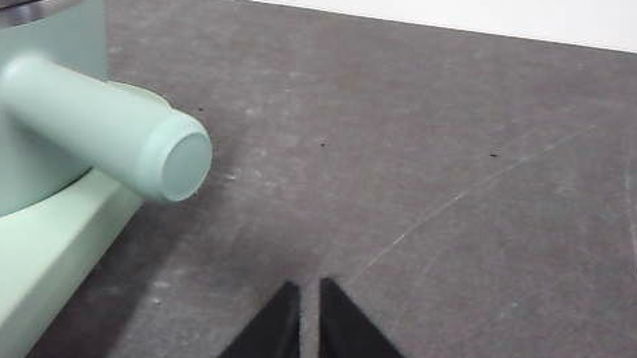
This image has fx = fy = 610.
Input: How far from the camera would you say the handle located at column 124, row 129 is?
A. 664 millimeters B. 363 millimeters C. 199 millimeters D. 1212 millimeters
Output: C.
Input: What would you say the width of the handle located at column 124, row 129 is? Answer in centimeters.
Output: 2.9 centimeters
